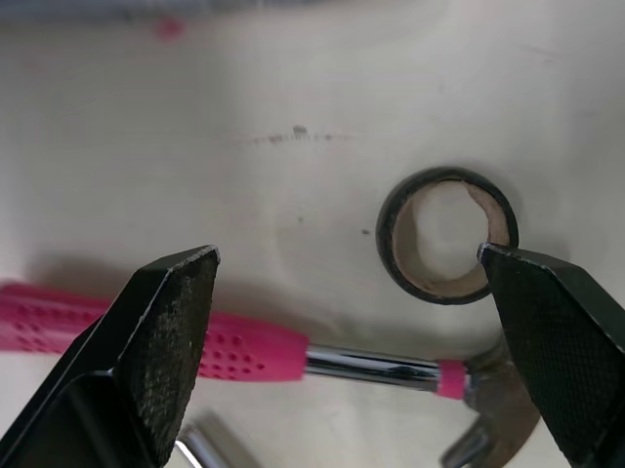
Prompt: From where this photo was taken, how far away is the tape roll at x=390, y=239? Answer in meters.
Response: Approximately 0.112 m

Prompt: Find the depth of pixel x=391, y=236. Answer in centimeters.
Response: Approximately 11.2 cm

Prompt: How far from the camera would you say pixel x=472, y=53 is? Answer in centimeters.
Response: Approximately 10.4 cm

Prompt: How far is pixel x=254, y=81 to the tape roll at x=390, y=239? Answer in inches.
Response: Approximately 2.4 in

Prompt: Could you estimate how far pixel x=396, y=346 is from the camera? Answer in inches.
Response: Approximately 4.8 in

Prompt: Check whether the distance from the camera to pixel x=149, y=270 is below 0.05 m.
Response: No

